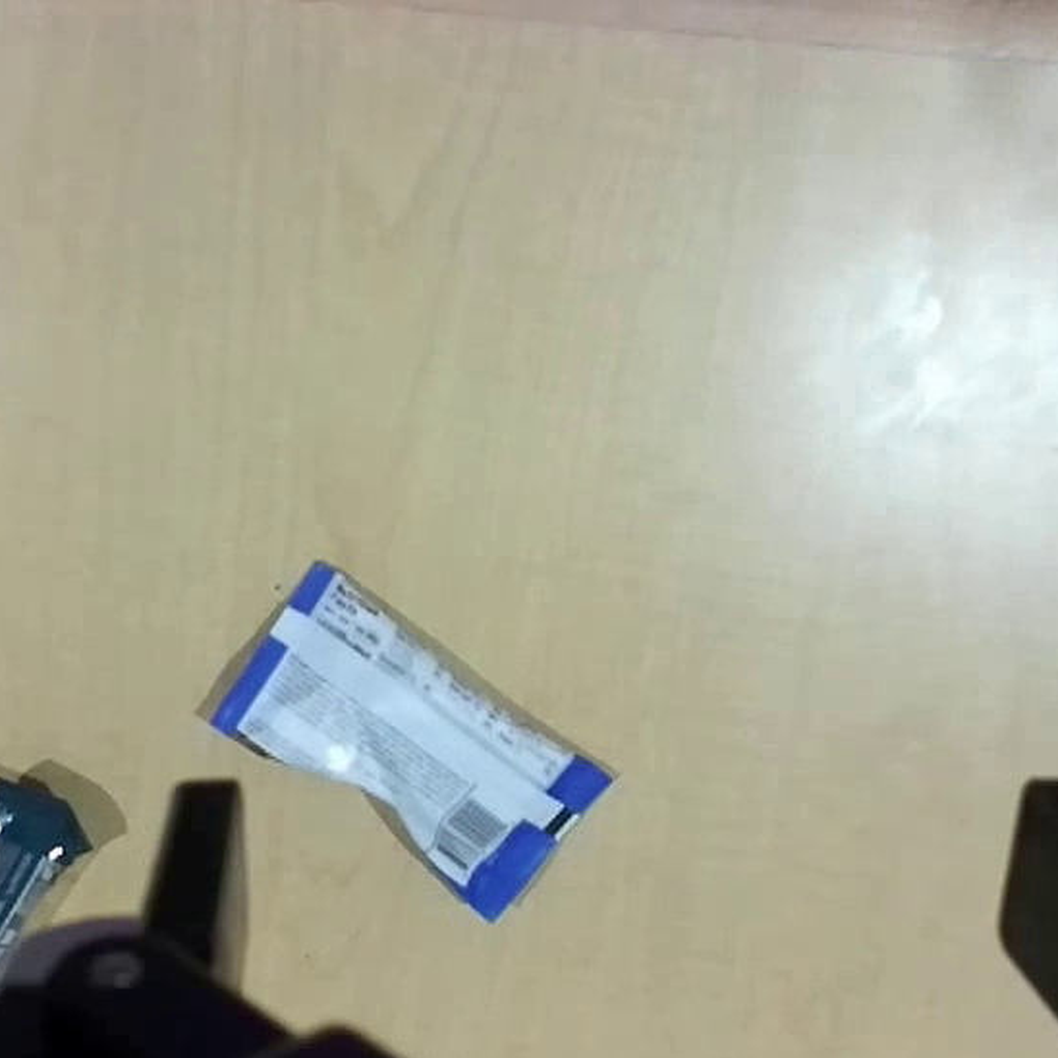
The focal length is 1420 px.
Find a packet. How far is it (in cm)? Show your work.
Position in the image: (417, 738)
Endpoints: (258, 634), (552, 856)
Span in the image = √((552 - 258)² + (856 - 634)²) = 368 px
True span ≈ 13.9 cm
Distance = focal length · true span / span in the image = 1420 · 13.9 / 368 = 53.6 cm
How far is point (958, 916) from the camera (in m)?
0.56
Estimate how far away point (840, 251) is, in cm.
48.0
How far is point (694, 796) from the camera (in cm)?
54.3
